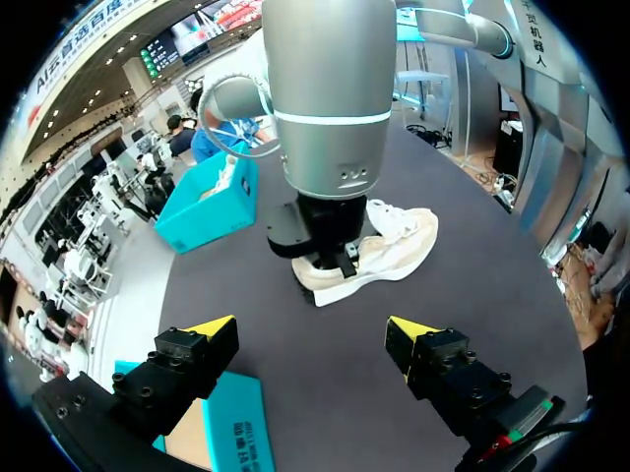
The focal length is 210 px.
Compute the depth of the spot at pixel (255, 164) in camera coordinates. The depth is 79 centimeters.
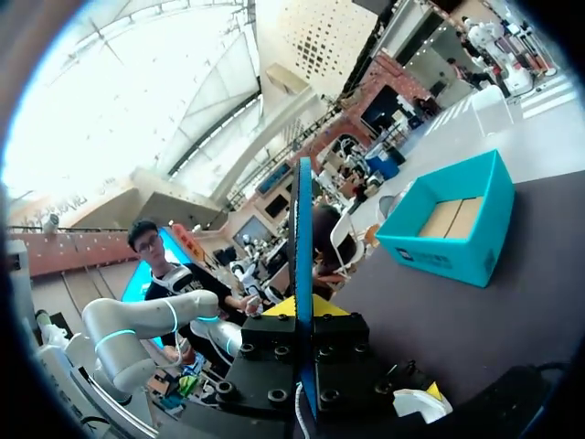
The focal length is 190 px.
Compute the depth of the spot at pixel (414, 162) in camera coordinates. The depth is 351 centimeters.
